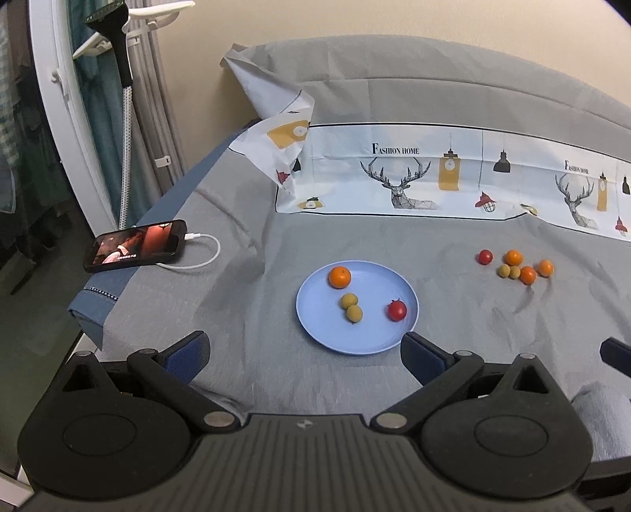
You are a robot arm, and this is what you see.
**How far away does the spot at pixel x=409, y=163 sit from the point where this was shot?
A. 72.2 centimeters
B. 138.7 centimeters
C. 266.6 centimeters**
A

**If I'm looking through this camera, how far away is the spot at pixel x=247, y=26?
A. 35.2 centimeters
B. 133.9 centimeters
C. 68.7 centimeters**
C

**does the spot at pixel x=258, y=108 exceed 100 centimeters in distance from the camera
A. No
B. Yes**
A

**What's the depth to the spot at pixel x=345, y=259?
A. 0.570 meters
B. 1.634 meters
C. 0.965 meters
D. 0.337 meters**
A

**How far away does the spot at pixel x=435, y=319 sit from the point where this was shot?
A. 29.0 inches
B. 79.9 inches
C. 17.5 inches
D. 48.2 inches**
C

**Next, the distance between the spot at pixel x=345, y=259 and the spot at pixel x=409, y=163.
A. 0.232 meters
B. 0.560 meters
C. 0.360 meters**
C

